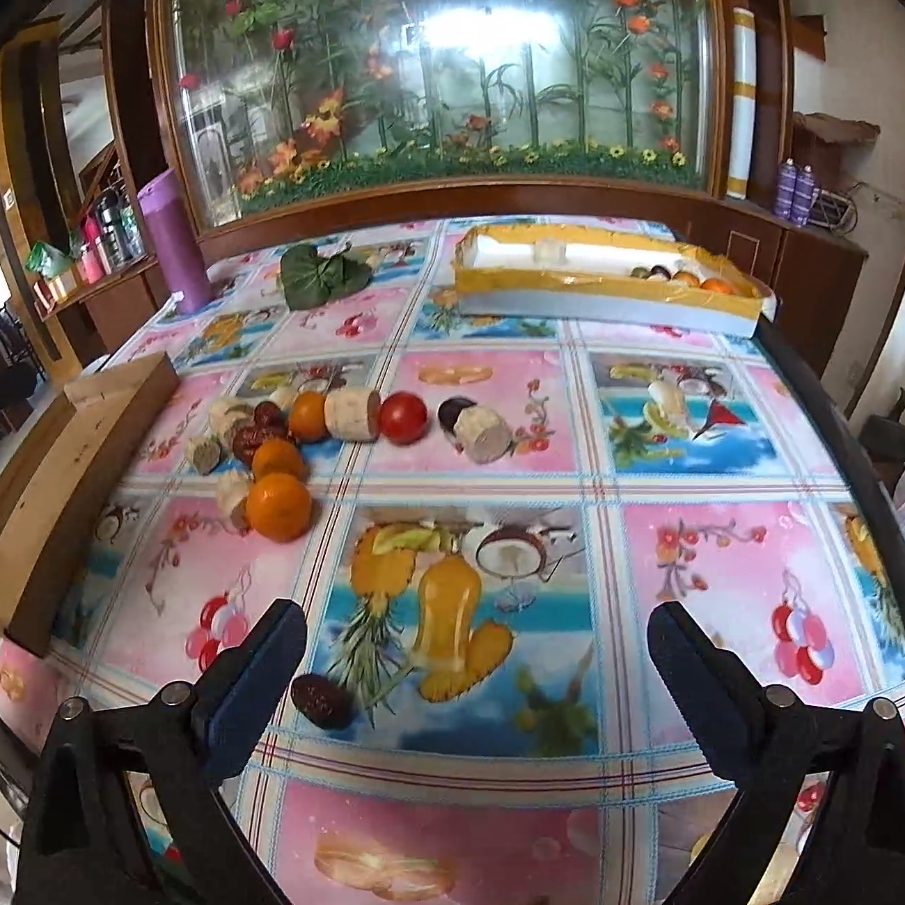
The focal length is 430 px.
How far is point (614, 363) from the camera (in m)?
0.31
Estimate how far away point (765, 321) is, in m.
0.33
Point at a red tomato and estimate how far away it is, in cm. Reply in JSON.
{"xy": [403, 422], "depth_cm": 24.8}
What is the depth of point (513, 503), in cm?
22.6
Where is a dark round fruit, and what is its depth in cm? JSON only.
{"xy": [321, 699], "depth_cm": 15.2}
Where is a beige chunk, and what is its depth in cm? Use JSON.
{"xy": [352, 410], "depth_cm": 24.7}
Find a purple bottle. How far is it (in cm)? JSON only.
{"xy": [159, 199], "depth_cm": 35.3}
